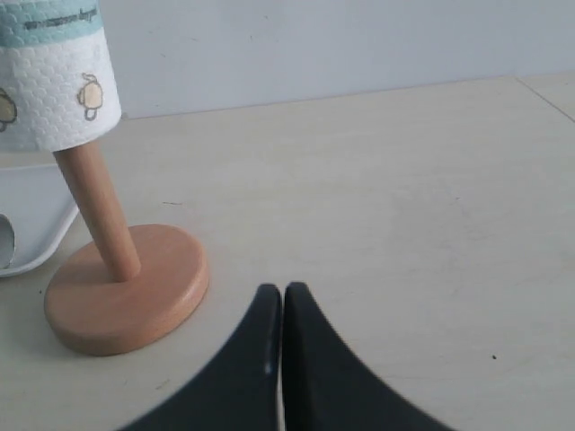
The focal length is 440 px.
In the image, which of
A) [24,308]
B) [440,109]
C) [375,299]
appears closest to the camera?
[375,299]

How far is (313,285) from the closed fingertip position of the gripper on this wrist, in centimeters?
24.3

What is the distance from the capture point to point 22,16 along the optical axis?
20.6 cm

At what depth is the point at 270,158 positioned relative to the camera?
1.761 ft

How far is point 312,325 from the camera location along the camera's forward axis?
0.09 metres

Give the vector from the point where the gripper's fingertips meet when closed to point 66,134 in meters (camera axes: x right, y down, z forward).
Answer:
(-0.118, -0.066, 0.120)

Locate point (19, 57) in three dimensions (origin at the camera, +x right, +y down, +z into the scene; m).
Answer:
(-0.128, -0.068, 0.214)

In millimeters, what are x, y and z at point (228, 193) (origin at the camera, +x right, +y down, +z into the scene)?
(-63, -5, 484)

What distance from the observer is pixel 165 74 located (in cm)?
63.9

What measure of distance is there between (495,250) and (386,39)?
1.194 ft

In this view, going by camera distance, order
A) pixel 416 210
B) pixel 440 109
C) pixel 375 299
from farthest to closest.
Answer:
pixel 440 109, pixel 416 210, pixel 375 299

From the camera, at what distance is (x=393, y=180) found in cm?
47.1

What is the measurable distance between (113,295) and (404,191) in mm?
288

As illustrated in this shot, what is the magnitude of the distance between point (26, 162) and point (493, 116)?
61.0 cm

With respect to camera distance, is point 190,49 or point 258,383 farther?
point 190,49

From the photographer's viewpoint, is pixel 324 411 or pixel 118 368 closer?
pixel 324 411

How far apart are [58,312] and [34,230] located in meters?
0.16

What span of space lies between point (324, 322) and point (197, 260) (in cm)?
28.5

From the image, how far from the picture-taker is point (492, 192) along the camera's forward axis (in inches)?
17.24

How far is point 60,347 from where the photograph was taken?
1.094 feet

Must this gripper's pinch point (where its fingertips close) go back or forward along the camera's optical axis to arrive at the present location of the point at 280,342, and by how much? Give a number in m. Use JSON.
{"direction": "back", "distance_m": 0.026}

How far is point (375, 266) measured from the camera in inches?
14.57

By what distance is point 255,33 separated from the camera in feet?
2.00

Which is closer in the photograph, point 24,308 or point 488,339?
point 488,339

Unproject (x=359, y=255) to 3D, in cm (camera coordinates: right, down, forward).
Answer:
(6.4, 5.0, 38.3)

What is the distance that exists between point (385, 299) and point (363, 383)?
0.917 ft

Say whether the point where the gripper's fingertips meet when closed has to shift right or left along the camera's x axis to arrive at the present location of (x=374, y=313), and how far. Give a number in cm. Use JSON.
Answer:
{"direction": "right", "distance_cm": 6.6}
